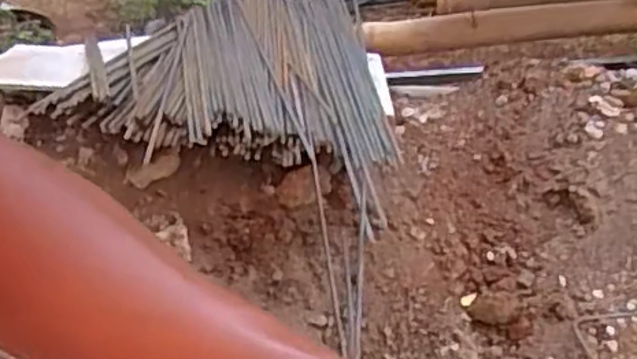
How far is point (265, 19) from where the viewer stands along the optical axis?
5.641 ft

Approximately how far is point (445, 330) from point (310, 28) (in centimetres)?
79.9

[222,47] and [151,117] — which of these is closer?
[151,117]

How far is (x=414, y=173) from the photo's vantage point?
1441 millimetres

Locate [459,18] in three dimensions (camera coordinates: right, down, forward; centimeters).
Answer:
(30.9, -35.3, 170.4)

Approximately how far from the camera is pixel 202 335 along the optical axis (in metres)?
0.340

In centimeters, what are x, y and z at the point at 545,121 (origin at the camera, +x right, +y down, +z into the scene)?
(43.3, -11.1, 148.8)

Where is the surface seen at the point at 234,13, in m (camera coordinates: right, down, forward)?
(-0.192, -0.382, 1.762)

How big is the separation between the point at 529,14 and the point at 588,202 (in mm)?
487

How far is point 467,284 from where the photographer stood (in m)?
1.348

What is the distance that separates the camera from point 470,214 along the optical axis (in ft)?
4.684

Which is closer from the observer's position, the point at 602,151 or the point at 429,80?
the point at 602,151

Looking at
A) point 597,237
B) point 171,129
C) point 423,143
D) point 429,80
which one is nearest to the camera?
point 171,129

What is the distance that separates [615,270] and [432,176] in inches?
13.96

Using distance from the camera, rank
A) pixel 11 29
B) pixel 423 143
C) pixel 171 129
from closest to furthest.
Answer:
1. pixel 171 129
2. pixel 423 143
3. pixel 11 29

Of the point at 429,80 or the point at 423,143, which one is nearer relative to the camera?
the point at 423,143

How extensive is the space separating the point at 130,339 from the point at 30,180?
8.1cm

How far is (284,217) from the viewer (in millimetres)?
1337

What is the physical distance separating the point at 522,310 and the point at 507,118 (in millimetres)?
404

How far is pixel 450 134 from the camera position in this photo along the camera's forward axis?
1.527 metres

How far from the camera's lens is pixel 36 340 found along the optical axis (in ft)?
1.101

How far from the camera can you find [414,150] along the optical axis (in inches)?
57.94

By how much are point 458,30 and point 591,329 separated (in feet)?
2.468
